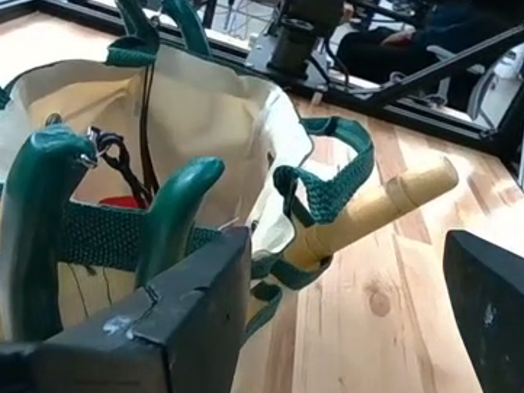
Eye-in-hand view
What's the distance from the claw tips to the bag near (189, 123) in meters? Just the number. 0.205
